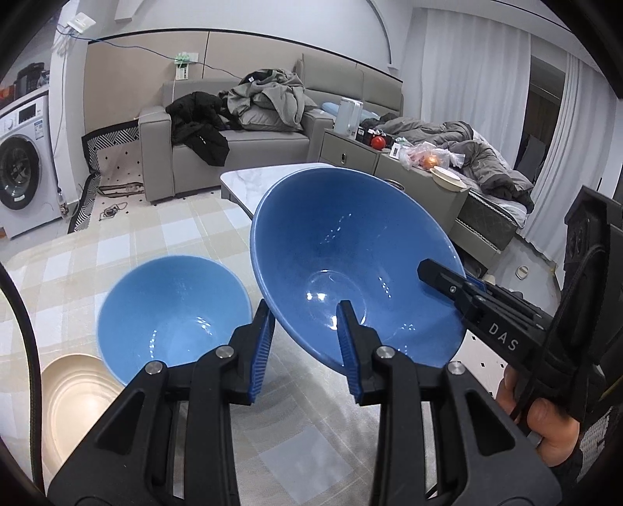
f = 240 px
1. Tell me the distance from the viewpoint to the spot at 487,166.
It's roughly 1.44 meters from the lens.
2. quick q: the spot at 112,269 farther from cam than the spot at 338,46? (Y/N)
N
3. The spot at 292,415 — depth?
It's roughly 0.29 meters from the lens.
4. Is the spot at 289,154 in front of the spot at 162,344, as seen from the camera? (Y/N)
N
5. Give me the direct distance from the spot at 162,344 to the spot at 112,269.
Just about 0.26 meters.
